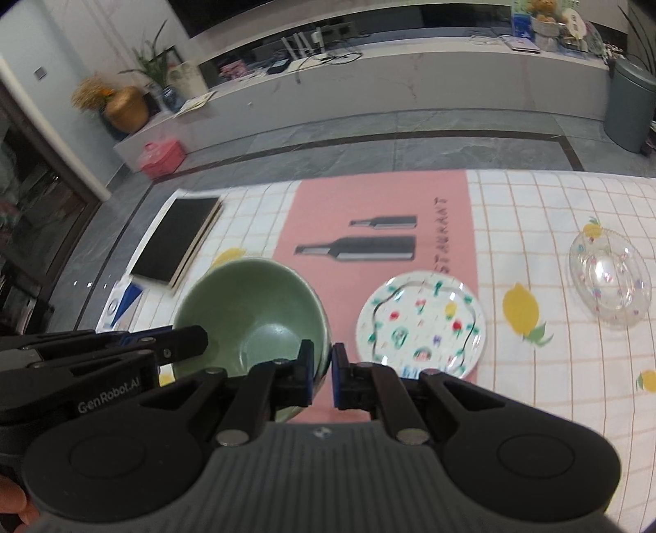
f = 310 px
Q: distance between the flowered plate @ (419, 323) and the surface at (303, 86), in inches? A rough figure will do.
53 inches
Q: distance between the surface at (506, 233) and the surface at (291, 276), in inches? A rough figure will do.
13 inches
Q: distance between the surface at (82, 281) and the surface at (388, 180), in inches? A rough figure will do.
74 inches
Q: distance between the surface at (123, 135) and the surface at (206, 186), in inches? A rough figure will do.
44 inches
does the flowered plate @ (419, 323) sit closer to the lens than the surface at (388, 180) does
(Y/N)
Y
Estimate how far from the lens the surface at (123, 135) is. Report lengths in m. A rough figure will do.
1.75 metres
